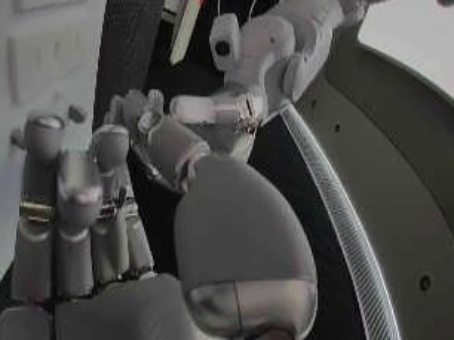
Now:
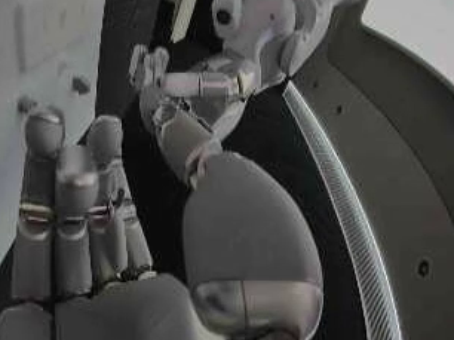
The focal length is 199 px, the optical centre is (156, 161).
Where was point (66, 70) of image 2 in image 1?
[61, 100]
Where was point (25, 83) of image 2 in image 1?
[19, 115]
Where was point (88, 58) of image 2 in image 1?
[84, 88]
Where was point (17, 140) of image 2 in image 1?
[10, 172]
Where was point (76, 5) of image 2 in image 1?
[72, 34]
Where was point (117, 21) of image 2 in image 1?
[115, 47]
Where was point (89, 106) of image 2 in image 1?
[86, 133]
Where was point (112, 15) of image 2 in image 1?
[109, 42]
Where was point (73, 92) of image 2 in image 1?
[69, 121]
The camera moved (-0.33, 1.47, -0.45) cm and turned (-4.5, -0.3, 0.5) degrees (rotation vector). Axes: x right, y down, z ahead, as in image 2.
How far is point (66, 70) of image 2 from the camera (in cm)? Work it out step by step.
Same point in image 1: (61, 100)
Lens distortion: too large to triangulate
Depth by eye ~ 22.6 cm
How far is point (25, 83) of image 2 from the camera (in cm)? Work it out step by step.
Same point in image 1: (19, 115)
Lens distortion: too large to triangulate
Depth by eye ~ 16.2 cm
